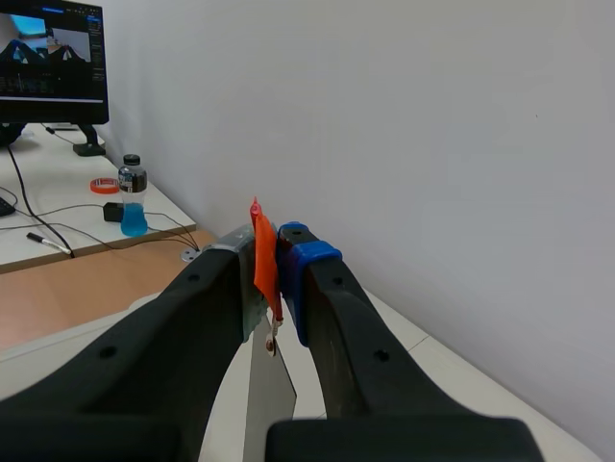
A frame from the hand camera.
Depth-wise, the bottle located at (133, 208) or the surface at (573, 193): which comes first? the surface at (573, 193)
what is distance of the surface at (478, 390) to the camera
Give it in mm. 505 mm
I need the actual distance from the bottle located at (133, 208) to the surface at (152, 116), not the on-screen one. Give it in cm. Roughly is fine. 39 cm
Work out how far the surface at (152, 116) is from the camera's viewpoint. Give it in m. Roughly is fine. 1.24 m
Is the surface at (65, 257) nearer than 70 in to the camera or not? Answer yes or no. yes
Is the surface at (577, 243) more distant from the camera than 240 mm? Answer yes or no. yes
